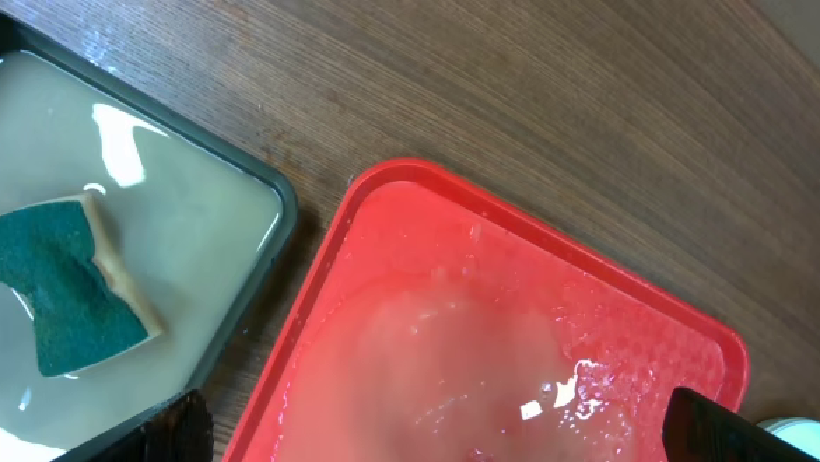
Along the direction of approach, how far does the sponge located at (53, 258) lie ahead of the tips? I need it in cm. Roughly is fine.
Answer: Around 14 cm to go.
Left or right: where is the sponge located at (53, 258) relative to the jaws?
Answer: The sponge located at (53, 258)? left.
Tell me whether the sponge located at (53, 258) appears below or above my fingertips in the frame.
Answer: In the frame, the sponge located at (53, 258) is above the fingertips.
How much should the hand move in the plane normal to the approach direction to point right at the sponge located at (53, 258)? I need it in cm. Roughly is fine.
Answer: Shift 20 cm left and 3 cm down.
